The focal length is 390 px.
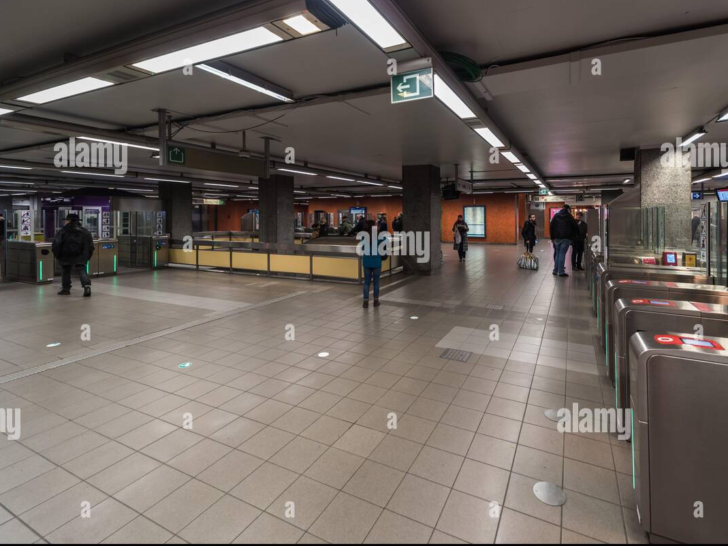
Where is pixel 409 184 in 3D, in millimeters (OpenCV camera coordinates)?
(1398, -2641, 11671)

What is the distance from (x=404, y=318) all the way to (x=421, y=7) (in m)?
4.31

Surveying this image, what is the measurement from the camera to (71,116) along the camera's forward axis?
7084mm

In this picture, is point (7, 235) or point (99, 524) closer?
point (99, 524)

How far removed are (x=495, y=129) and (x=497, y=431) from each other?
5.05 meters

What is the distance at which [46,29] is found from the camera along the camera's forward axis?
3.80m

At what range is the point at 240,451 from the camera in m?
2.78

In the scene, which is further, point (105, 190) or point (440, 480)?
point (105, 190)

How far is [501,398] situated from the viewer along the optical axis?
3447mm

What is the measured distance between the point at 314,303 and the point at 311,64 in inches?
171

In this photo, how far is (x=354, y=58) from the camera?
4330 millimetres

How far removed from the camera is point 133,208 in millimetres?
21611

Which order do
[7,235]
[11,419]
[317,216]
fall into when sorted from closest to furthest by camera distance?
[11,419]
[7,235]
[317,216]

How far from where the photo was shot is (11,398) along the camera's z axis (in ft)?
12.1

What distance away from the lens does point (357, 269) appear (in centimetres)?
984

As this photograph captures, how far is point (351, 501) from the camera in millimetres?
2224

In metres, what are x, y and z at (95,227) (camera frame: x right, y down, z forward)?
(-8.29, -1.42, 12.92)

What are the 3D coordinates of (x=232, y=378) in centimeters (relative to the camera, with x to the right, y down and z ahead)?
(-131, 106, 407)

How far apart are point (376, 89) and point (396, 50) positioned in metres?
2.08

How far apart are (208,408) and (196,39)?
2.97 meters

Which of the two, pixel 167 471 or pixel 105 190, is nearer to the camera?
pixel 167 471

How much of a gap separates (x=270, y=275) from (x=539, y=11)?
31.1ft
